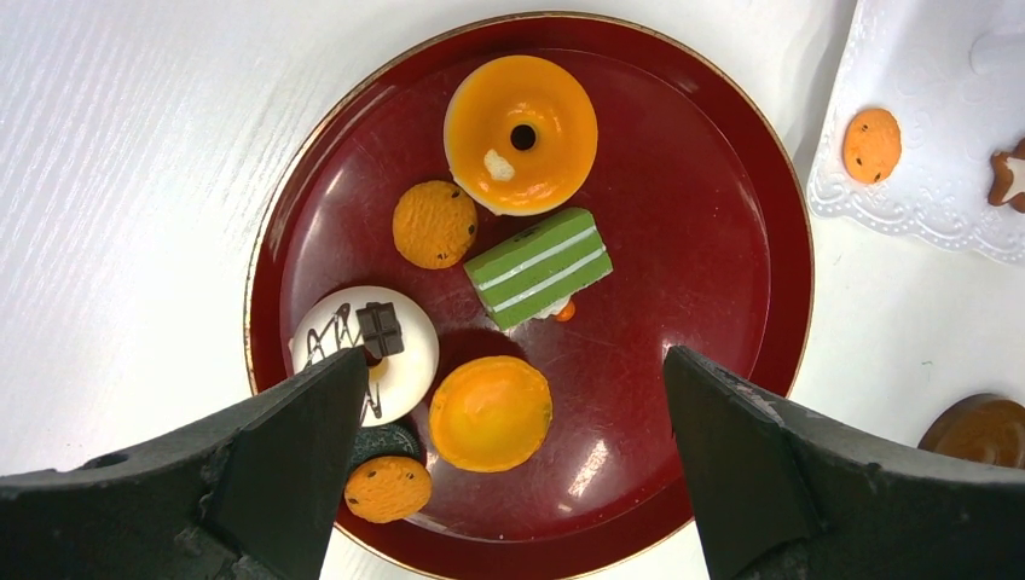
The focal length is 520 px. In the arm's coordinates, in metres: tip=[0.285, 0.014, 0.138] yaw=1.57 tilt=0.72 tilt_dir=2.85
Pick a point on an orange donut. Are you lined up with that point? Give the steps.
Orange donut: at (521, 121)
Spot straight below the gripper: (458, 282)
Error right in the picture: about 0.027 m
Error up in the picture: about 0.076 m
Picture right, in the arm's axes = (cos(yaw), sin(yaw)) = (cos(1.57), sin(1.57)) = (0.001, 1.000)
Picture up, in the arm's axes = (-sin(yaw), cos(yaw)) = (-1.000, 0.001)
Move = error right * picture right + error up * picture up = 0.027 * (0.001, 1.000) + 0.076 * (-1.000, 0.001) = (-0.076, 0.027) m
Target = tip + move = (0.285, 0.014) + (-0.076, 0.027) = (0.209, 0.041) m
Distance to move = sqrt((-0.076)^2 + 0.027^2) = 0.081 m
Lined up (within 0.02 m)? 0.081 >= 0.02, so no
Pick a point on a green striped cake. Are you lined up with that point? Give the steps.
Green striped cake: at (545, 262)
Spot straight below the gripper: (458, 282)
Error right in the picture: about 0.039 m
Error up in the picture: about 0.012 m
Picture right, in the arm's axes = (cos(yaw), sin(yaw)) = (cos(1.57), sin(1.57)) = (0.001, 1.000)
Picture up, in the arm's axes = (-sin(yaw), cos(yaw)) = (-1.000, 0.001)
Move = error right * picture right + error up * picture up = 0.039 * (0.001, 1.000) + 0.012 * (-1.000, 0.001) = (-0.012, 0.039) m
Target = tip + move = (0.285, 0.014) + (-0.012, 0.039) = (0.273, 0.053) m
Distance to move = sqrt((-0.012)^2 + 0.039^2) = 0.041 m
Lined up (within 0.02 m)? 0.041 >= 0.02, so no
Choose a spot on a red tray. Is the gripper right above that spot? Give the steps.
Red tray: at (691, 198)
Spot straight below the gripper: (458, 282)
Error right in the picture: about 0.133 m
Error up in the picture: about 0.040 m
Picture right, in the arm's axes = (cos(yaw), sin(yaw)) = (cos(1.57), sin(1.57)) = (0.001, 1.000)
Picture up, in the arm's axes = (-sin(yaw), cos(yaw)) = (-1.000, 0.001)
Move = error right * picture right + error up * picture up = 0.133 * (0.001, 1.000) + 0.040 * (-1.000, 0.001) = (-0.040, 0.133) m
Target = tip + move = (0.285, 0.014) + (-0.040, 0.133) = (0.245, 0.147) m
Distance to move = sqrt((-0.040)^2 + 0.133^2) = 0.139 m
Lined up (within 0.02 m)? 0.139 >= 0.02, so no
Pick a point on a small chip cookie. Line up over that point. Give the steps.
Small chip cookie: at (873, 129)
Spot straight below the gripper: (458, 282)
Error right in the picture: about 0.248 m
Error up in the picture: about 0.079 m
Picture right, in the arm's axes = (cos(yaw), sin(yaw)) = (cos(1.57), sin(1.57)) = (0.001, 1.000)
Picture up, in the arm's axes = (-sin(yaw), cos(yaw)) = (-1.000, 0.001)
Move = error right * picture right + error up * picture up = 0.248 * (0.001, 1.000) + 0.079 * (-1.000, 0.001) = (-0.079, 0.248) m
Target = tip + move = (0.285, 0.014) + (-0.079, 0.248) = (0.206, 0.262) m
Distance to move = sqrt((-0.079)^2 + 0.248^2) = 0.260 m
Lined up to begin with (within 0.02 m)? 0.260 >= 0.02, so no
